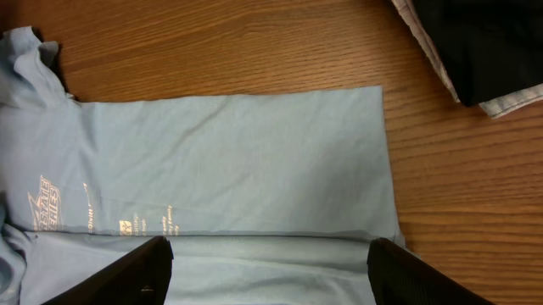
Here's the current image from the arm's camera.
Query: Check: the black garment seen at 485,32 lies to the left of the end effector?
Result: nope
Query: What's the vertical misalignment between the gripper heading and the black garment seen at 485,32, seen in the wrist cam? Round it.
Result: up: 7 cm
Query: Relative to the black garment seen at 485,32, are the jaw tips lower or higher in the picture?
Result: lower
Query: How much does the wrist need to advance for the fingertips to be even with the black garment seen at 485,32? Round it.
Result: 10 cm
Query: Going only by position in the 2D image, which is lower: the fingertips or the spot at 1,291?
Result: the spot at 1,291
